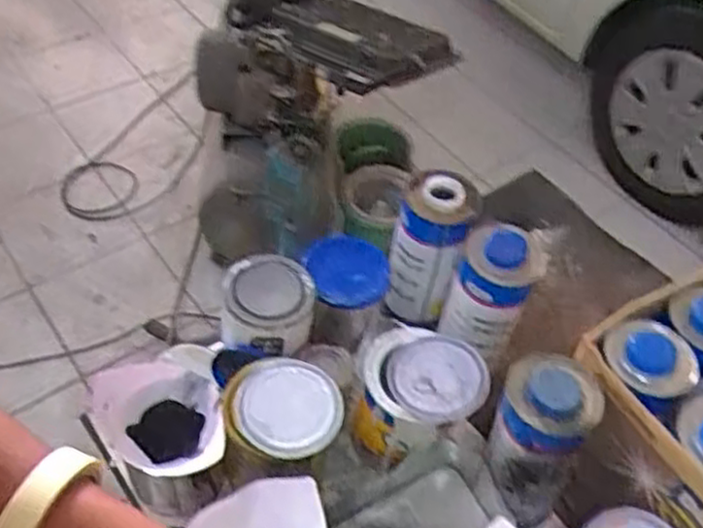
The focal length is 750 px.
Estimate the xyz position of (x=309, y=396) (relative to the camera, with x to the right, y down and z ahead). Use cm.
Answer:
(-4.0, 12.5, 70.9)

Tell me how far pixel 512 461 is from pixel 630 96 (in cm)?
181.2

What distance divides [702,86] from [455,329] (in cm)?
156.9

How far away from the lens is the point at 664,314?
2.412 ft

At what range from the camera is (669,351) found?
70.7cm

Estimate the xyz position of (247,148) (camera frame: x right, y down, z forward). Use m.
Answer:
(-0.224, -0.247, 1.611)

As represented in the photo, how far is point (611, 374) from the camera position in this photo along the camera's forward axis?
0.692 meters

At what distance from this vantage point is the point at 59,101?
7.996ft

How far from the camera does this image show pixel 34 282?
1.913 meters

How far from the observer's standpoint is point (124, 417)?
73.0 centimetres

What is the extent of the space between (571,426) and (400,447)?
0.188 meters

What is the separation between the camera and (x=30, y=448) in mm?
427

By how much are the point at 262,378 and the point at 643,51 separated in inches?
71.88

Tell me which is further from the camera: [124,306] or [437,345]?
[124,306]

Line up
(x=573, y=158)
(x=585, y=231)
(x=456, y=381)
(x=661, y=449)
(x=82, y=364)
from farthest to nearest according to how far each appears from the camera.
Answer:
(x=573, y=158) > (x=82, y=364) > (x=585, y=231) > (x=456, y=381) > (x=661, y=449)

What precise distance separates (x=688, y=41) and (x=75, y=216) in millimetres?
1717

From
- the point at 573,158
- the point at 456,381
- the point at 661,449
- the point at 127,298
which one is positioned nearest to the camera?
the point at 661,449

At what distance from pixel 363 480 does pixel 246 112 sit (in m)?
0.996

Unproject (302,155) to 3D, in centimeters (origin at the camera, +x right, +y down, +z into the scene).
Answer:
(-7.4, -16.4, 113.9)

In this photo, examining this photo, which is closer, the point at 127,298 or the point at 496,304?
the point at 496,304

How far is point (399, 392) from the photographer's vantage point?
735 millimetres

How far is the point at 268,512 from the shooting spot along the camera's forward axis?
2.183 ft

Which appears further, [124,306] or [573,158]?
[573,158]
